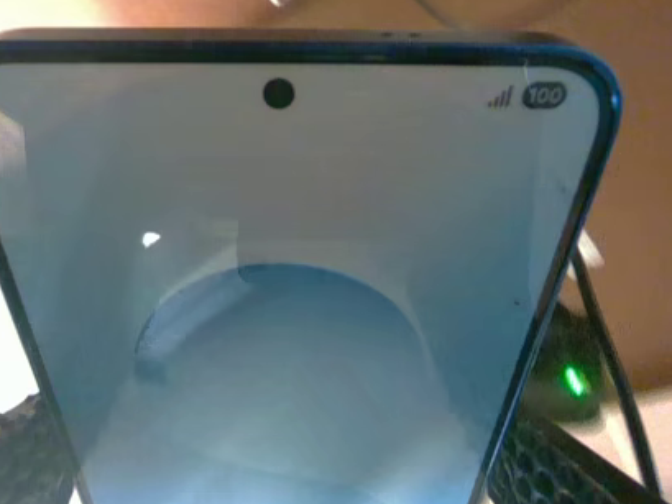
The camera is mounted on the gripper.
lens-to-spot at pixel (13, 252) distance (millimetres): 62
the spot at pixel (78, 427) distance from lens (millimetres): 80
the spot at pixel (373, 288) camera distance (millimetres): 68
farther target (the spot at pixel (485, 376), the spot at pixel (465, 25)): spot at pixel (465, 25)
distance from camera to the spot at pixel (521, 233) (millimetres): 65
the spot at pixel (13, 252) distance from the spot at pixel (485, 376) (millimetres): 65
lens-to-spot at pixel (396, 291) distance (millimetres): 68
